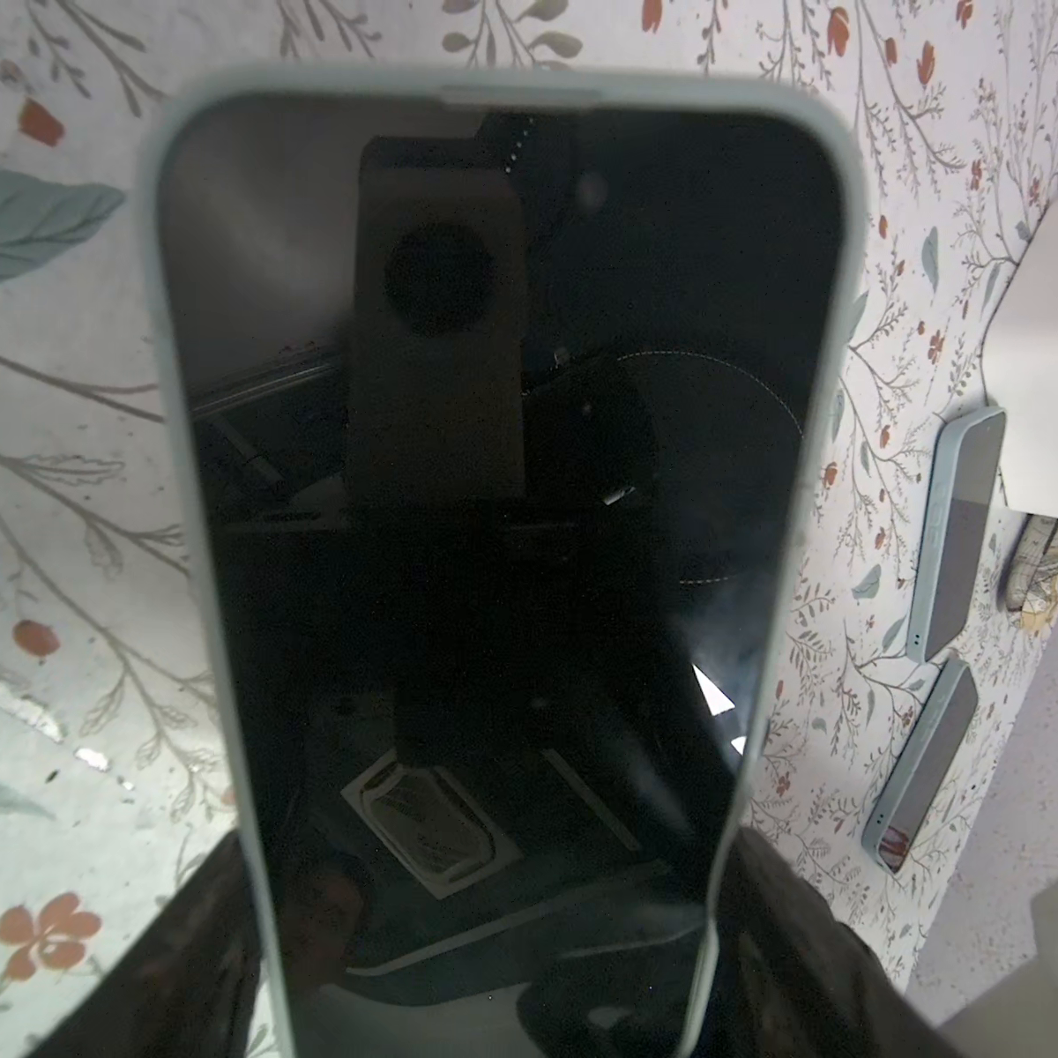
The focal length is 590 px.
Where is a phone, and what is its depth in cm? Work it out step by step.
Position in the image: (941, 725)
Edge pixels: (877, 861), (967, 666)
Size in the image = sqrt((967 - 877)^2 + (861 - 666)^2) = 215 px
Physical size ≈ 14.6 cm
Depth = focal length * physical size / size in the image = 590 * 14.6 / 215 = 40.1 cm
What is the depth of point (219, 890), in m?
0.076
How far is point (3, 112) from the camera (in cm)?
9.7
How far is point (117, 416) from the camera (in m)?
0.114
